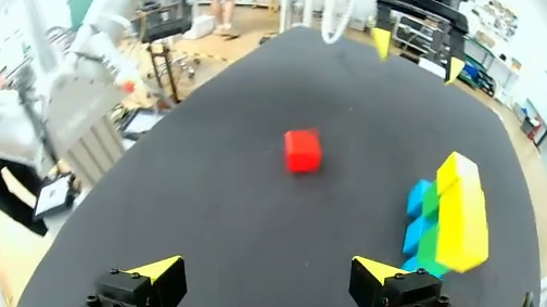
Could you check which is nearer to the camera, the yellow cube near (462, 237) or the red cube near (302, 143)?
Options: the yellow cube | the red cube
the yellow cube
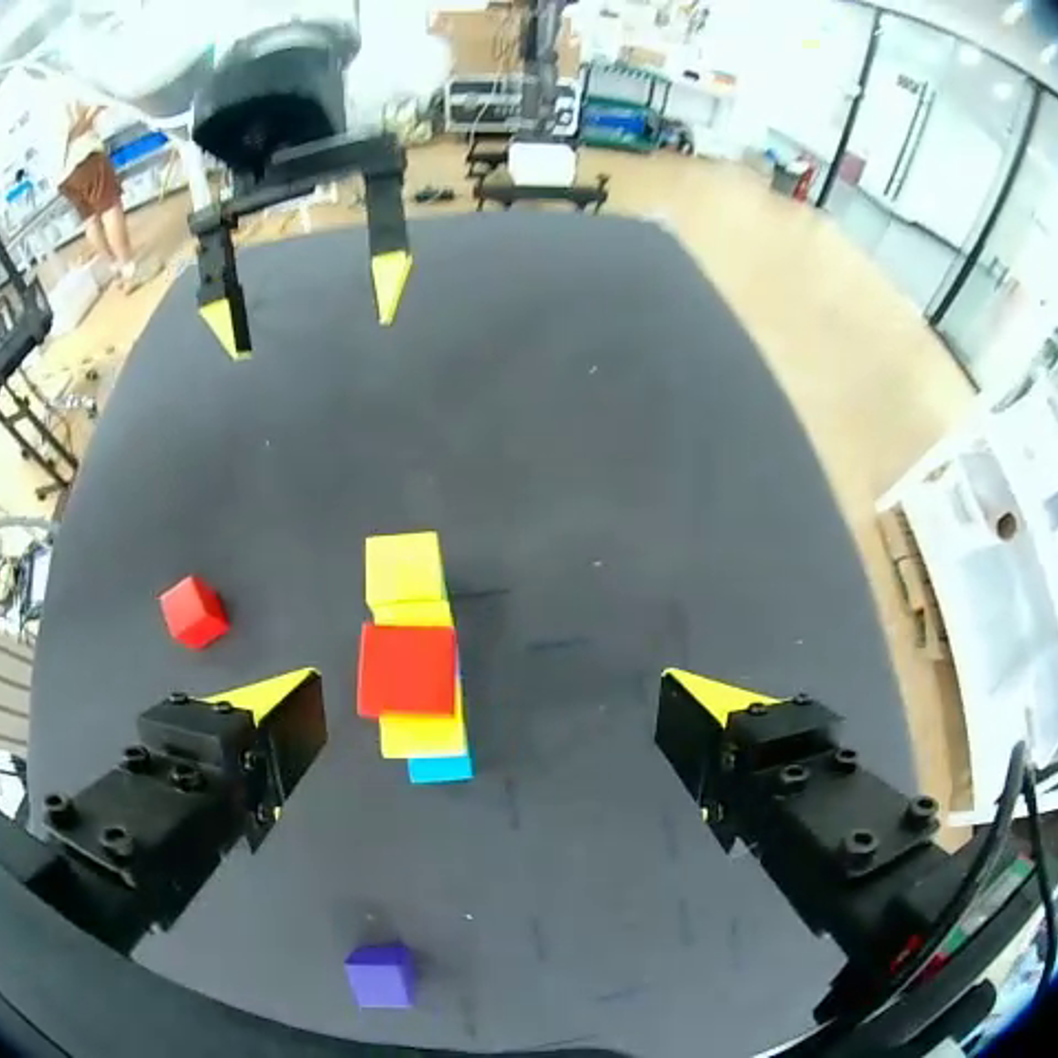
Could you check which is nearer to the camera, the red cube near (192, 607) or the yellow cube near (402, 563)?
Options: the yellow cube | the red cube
the yellow cube
